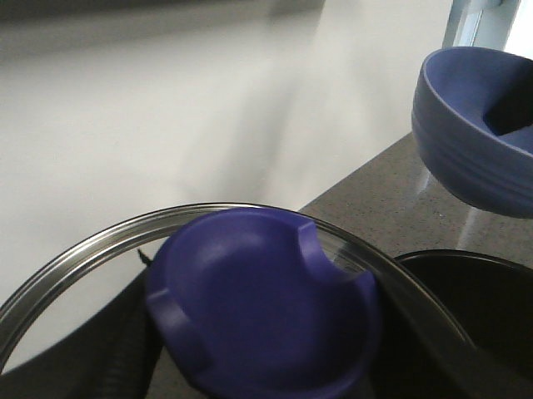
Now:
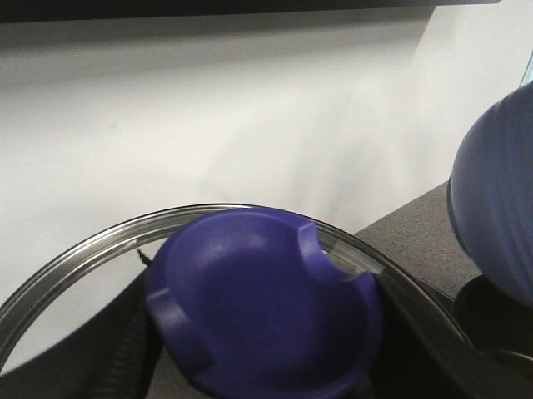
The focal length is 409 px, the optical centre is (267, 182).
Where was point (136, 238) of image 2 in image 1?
moved
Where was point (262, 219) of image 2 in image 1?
moved
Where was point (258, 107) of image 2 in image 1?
[133, 100]
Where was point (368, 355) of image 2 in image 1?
on the gripper
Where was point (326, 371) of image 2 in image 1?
on the gripper
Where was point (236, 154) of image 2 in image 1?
[114, 155]
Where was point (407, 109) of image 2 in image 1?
[320, 87]
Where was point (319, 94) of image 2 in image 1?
[210, 79]
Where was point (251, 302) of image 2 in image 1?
moved
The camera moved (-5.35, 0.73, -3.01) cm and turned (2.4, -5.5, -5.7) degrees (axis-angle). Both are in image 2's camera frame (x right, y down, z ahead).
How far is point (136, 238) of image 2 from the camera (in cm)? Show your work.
Match in image 1: it moved, so can't triangulate
Depth by eye: about 17.7 cm
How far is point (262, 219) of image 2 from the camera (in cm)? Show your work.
Match in image 1: it moved, so can't triangulate
Depth by eye: about 12.8 cm
